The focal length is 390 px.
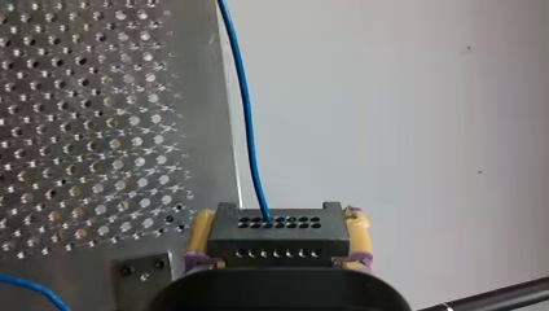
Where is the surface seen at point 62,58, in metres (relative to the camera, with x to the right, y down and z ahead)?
(-0.196, -0.099, 0.360)

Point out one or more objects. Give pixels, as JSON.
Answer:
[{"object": "blue cable", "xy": [247, 109]}, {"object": "black connector", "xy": [281, 232]}]

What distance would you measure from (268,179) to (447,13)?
0.296m

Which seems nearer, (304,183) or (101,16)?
(101,16)

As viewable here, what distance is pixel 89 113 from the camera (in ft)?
1.203

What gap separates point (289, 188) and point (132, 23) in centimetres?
22.8

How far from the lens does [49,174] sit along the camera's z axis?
361 millimetres

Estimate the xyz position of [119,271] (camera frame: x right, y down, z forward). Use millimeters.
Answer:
(-148, 99, 371)

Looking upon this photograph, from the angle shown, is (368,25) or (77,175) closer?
(77,175)

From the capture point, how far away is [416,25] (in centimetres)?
46.1

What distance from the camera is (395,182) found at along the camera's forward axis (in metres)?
0.462

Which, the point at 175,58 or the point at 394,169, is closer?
the point at 175,58

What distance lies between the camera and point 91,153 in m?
0.368

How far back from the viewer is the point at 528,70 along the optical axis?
1.668 ft

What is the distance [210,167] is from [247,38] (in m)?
0.141

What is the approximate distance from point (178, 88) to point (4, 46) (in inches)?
6.06

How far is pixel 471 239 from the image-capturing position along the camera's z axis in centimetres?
49.3

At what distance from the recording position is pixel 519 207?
1.672ft
